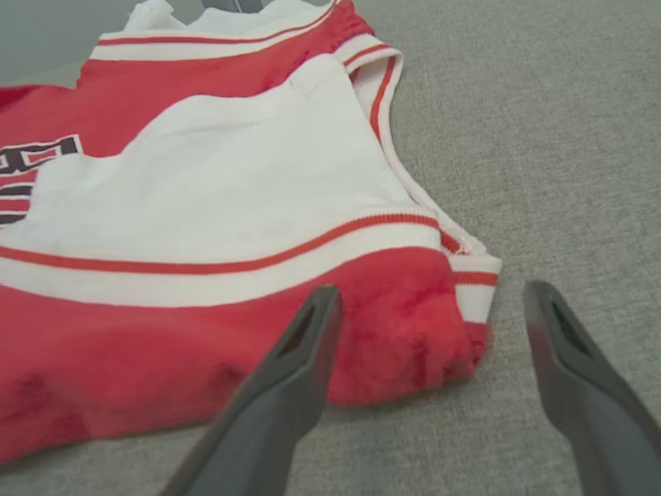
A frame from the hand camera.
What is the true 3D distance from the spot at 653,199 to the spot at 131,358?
The distance is about 16.0 cm.
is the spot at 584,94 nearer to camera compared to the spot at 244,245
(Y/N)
N.
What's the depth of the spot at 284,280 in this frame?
Close to 12.8 cm.
